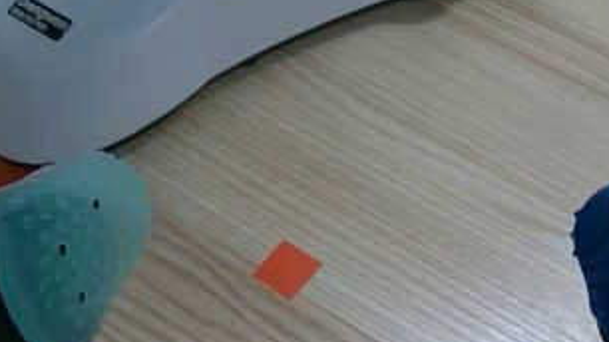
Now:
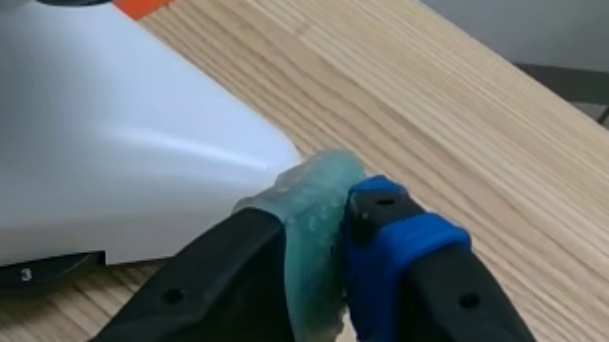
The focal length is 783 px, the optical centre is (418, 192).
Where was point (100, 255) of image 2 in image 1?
out of view
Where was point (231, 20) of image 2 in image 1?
out of view
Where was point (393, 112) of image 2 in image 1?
out of view
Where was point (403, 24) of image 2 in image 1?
out of view
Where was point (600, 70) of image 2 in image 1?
out of view
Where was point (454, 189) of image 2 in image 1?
out of view
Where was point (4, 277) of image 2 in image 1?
out of view
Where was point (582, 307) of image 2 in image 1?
out of view
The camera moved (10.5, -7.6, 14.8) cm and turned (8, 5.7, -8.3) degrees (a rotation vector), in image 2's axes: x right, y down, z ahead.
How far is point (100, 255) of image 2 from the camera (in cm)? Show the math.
Match in image 1: out of view, so can't triangulate
Estimated depth ≈ 25.0 cm
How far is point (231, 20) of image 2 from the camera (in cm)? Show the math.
Match in image 1: out of view, so can't triangulate
Estimated depth ≈ 36.6 cm
